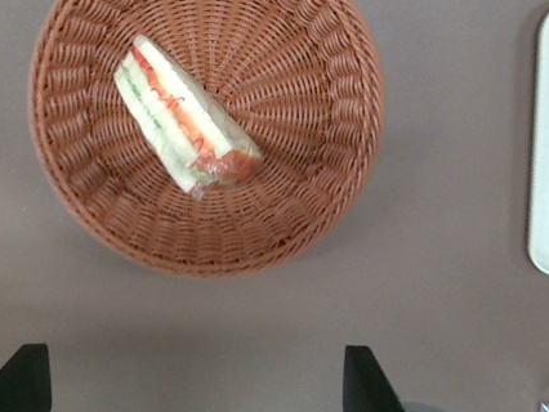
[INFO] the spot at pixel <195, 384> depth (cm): 55.0
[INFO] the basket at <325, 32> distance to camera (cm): 41.5
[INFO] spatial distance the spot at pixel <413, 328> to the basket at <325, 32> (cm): 31.8
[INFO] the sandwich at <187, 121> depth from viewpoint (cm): 35.8
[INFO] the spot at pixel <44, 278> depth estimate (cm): 50.4
